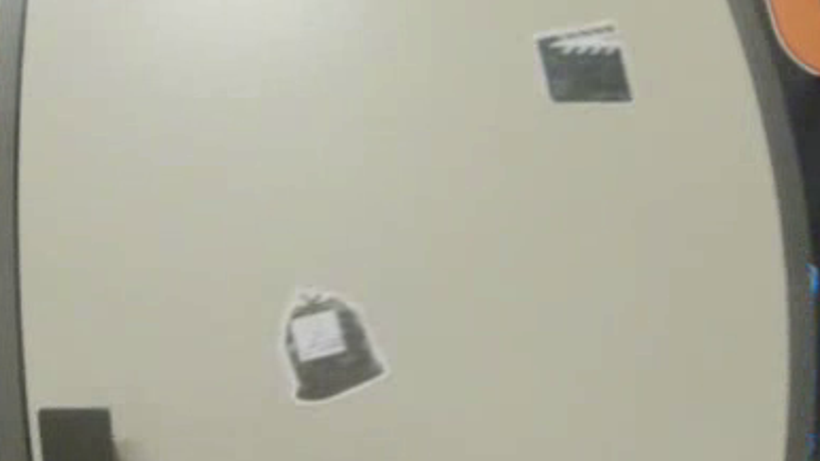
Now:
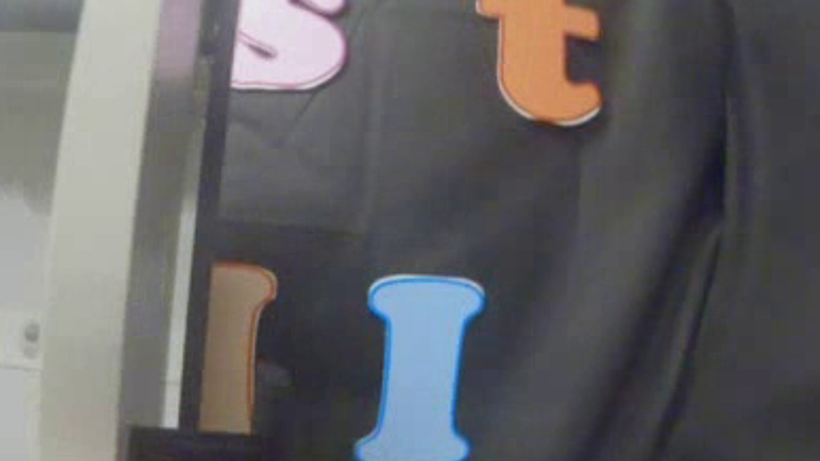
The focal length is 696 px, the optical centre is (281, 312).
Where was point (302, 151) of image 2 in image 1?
hidden
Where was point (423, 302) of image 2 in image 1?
hidden
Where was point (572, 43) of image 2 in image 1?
out of view
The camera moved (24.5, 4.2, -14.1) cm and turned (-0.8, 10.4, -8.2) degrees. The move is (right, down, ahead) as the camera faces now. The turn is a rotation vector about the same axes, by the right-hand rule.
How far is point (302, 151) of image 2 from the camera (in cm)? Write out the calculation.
Same point in image 1: hidden, so can't triangulate
Depth ≈ 91.0 cm
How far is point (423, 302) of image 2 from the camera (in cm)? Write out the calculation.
Same point in image 1: hidden, so can't triangulate
Depth ≈ 90.2 cm
